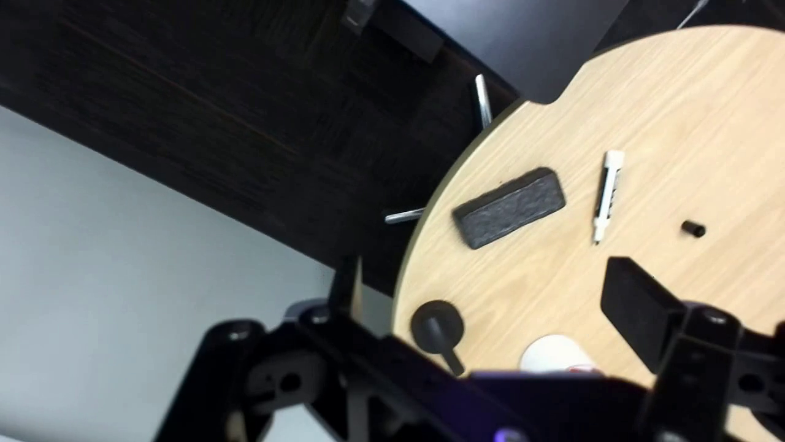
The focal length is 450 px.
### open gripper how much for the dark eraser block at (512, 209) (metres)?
0.052 m

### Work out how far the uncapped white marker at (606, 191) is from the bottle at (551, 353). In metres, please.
0.222 m

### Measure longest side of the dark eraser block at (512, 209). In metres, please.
0.127 m

